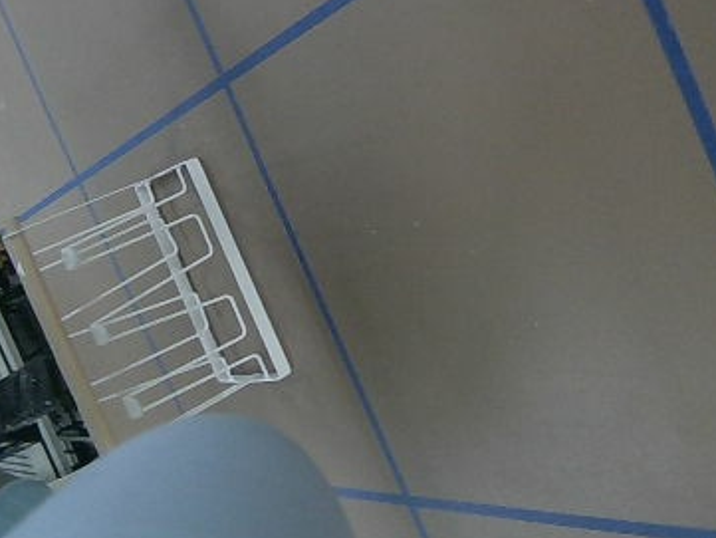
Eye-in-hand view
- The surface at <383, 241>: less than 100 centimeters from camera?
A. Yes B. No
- A
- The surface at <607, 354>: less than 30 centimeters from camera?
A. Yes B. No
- B
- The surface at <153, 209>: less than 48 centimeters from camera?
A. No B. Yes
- A
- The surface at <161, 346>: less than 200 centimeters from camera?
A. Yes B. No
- A
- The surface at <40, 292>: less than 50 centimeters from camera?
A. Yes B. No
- B
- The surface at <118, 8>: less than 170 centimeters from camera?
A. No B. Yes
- B
